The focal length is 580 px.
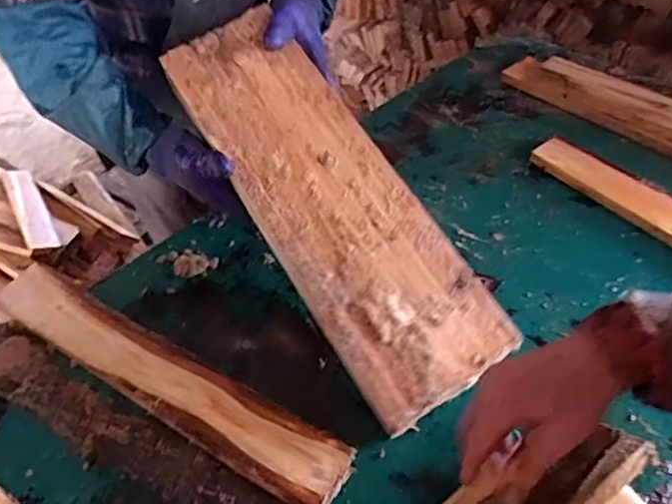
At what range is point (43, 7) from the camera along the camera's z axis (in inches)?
26.05

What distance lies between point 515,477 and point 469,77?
0.83 metres

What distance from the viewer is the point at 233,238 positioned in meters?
0.81

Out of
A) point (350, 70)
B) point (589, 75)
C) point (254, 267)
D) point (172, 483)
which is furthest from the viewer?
point (350, 70)

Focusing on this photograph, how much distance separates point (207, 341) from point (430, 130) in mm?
514

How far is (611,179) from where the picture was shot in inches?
31.64

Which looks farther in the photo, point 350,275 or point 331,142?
point 331,142

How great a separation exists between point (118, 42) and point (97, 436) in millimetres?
527

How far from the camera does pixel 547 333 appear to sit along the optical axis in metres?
0.66

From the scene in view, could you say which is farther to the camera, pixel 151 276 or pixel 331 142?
pixel 151 276

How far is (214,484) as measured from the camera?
1.845 feet

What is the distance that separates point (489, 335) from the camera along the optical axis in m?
0.57

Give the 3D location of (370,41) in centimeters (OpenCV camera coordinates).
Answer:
(10.3, -61.9, 171.4)

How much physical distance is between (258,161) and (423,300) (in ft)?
0.76

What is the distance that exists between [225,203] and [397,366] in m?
0.29

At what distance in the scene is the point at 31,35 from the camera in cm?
65.6

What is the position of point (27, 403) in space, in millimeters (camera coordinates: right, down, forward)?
(-332, 163, 629)

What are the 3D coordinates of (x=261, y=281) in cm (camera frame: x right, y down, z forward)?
(-9.6, 3.8, 74.5)

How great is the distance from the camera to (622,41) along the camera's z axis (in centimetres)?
113.4

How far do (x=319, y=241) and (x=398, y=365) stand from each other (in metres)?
0.15

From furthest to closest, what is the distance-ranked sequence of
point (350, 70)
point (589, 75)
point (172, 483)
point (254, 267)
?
point (350, 70), point (589, 75), point (254, 267), point (172, 483)

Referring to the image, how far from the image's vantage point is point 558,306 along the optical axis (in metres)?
0.69

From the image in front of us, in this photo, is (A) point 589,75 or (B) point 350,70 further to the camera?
(B) point 350,70
